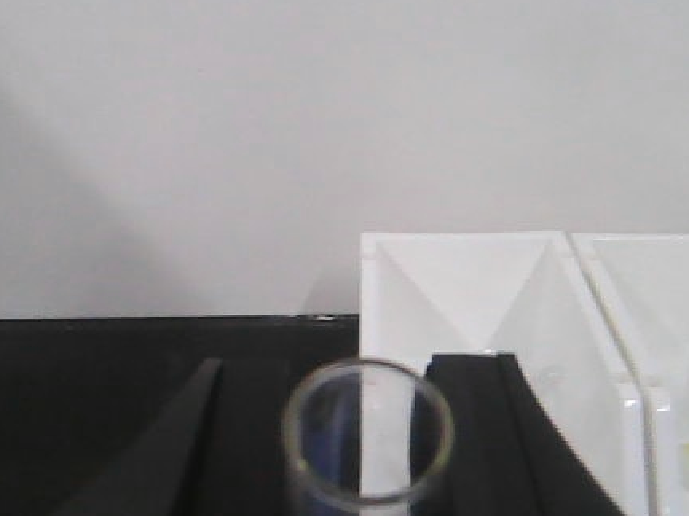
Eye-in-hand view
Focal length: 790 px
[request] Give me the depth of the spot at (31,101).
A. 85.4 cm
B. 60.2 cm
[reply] B. 60.2 cm
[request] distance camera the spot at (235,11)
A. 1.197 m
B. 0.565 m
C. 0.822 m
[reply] B. 0.565 m
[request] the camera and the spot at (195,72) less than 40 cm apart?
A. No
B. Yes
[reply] A. No
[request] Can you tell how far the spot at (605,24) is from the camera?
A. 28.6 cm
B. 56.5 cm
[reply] B. 56.5 cm
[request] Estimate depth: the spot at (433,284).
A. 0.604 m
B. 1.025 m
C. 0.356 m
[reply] A. 0.604 m
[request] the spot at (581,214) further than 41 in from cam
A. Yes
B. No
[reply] B. No
